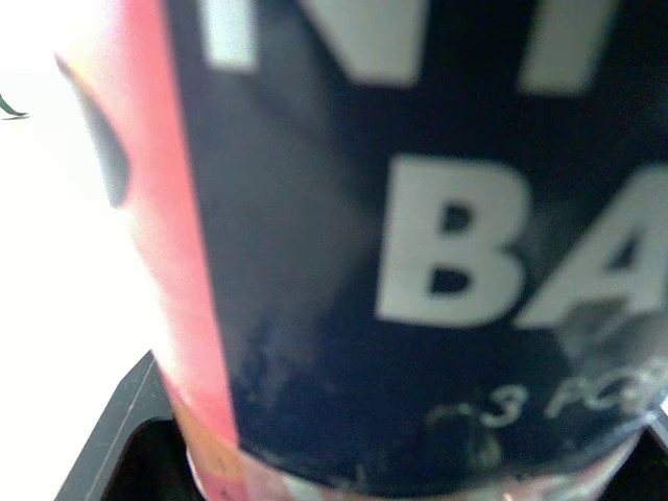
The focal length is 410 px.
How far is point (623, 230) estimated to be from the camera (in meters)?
0.044

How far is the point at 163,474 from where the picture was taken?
0.064 m

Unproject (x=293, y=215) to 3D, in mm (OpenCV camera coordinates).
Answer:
(-4, -4, 44)

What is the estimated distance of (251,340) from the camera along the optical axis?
0.052 m

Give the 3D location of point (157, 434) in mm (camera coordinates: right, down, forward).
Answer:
(-27, 28, 61)

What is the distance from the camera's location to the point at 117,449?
5.7 centimetres

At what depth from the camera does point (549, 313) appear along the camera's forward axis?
0.048 m

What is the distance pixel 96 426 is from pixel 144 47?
0.174 ft

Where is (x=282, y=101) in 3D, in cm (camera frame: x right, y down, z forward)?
(-0.5, -1.5, 4.0)

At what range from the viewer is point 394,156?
4.1 centimetres

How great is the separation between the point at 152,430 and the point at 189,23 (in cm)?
5.5

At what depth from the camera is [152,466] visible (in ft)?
0.204

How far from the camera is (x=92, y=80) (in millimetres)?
45

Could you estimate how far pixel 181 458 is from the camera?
6.5 centimetres

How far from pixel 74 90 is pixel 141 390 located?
44 millimetres
